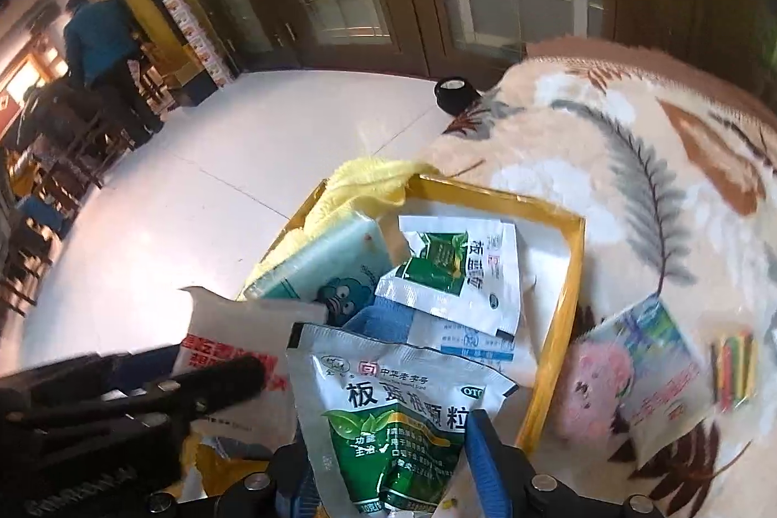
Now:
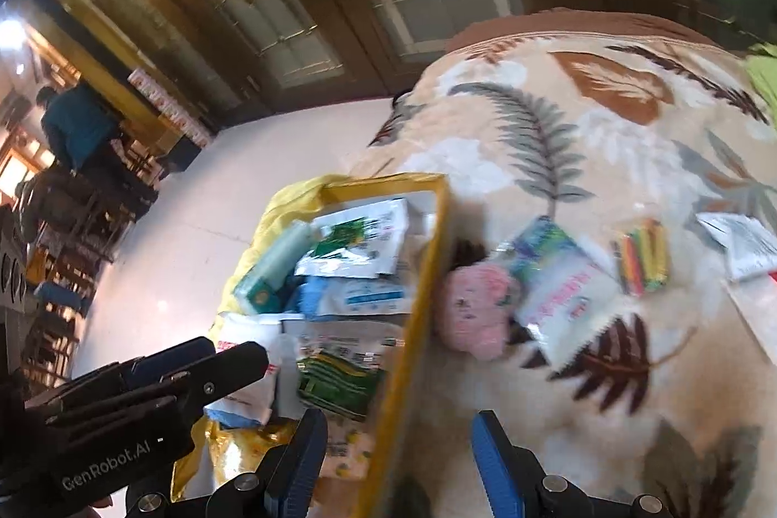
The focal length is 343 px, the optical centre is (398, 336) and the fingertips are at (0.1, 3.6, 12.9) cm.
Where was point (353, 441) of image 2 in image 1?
out of view
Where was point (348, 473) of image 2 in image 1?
out of view
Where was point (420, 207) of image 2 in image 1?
[526, 237]
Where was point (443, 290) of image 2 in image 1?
[565, 366]
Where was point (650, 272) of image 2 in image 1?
[740, 388]
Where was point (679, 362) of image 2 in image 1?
[732, 473]
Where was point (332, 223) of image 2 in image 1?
[421, 230]
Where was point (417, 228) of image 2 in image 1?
[524, 266]
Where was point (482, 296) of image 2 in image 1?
[604, 384]
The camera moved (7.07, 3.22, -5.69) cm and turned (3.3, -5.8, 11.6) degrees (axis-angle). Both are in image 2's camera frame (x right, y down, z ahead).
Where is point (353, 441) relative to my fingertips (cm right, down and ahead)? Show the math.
Match in image 1: out of view, so can't triangulate
Depth ≈ 19.0 cm
Right of the camera ≈ -2.6 cm
Down from the camera ≈ 6.0 cm
Offset = (right, down, depth) − fingertips = (-2.6, 6.0, 19.0) − (0.1, 3.6, 12.9) = (-2.7, 2.4, 6.1) cm
Between the fingers? no
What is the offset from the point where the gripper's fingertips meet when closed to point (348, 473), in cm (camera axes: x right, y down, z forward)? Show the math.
Match in image 1: out of view, so can't triangulate
Depth ≈ 18.4 cm
Right of the camera ≈ -2.9 cm
Down from the camera ≈ 7.9 cm
Offset = (right, down, depth) − fingertips = (-2.9, 7.9, 18.4) − (0.1, 3.6, 12.9) = (-3.0, 4.3, 5.5) cm
Between the fingers? no
